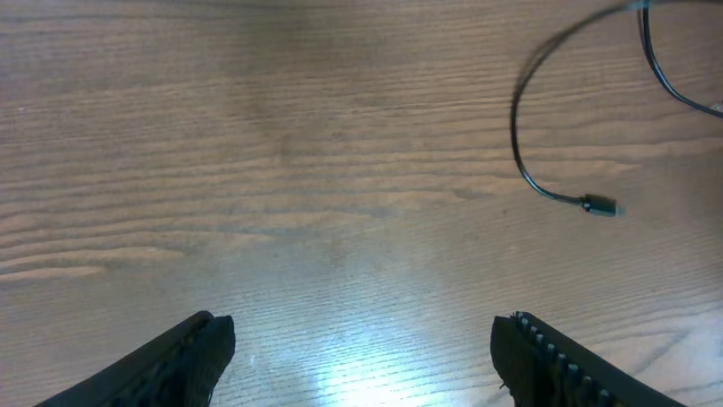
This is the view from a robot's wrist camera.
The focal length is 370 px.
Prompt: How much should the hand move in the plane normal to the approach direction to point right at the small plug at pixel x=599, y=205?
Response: Aligning the claw with the small plug at pixel x=599, y=205 in the gripper's own frame takes 23.8 cm right and 9.1 cm down.

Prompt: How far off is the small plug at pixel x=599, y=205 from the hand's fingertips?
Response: Around 36.4 cm to the small plug at pixel x=599, y=205.

